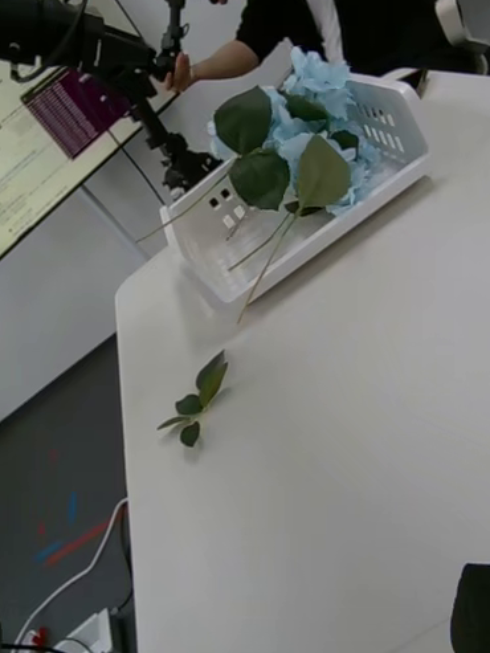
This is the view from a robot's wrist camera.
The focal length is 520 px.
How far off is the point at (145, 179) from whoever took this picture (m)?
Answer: about 2.38m
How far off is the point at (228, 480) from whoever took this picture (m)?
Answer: about 0.54m
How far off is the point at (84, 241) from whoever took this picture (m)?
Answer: about 2.45m
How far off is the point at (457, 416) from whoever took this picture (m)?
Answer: about 0.44m
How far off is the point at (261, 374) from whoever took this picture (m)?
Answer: about 0.62m
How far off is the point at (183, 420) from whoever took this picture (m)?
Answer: about 0.64m
